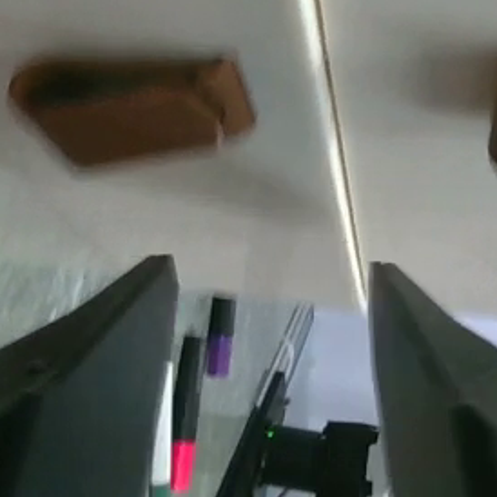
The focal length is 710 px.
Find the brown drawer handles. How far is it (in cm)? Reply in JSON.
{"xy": [135, 106], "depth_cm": 11.6}
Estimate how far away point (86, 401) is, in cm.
9.1
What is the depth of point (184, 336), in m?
0.507
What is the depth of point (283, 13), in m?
0.104
